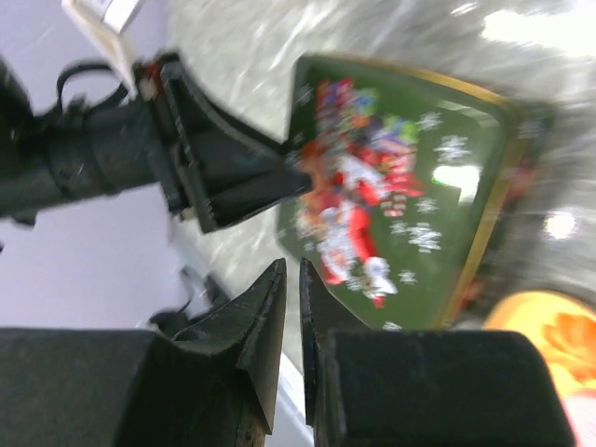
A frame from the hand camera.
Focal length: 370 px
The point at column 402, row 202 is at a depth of 22 cm.
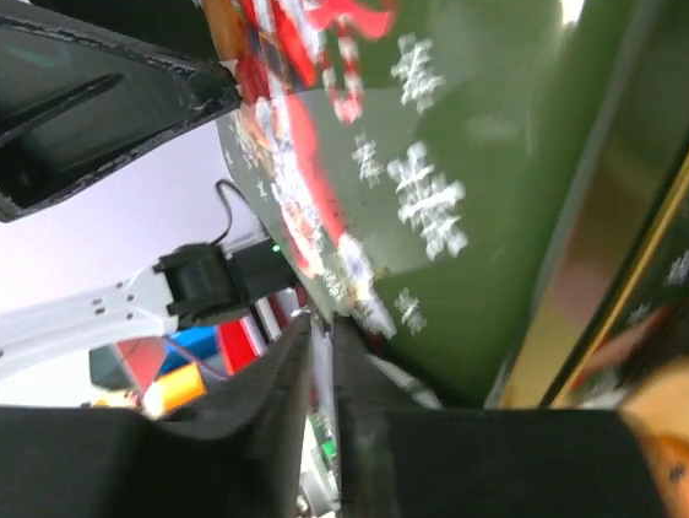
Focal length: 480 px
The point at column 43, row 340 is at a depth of 43 cm.
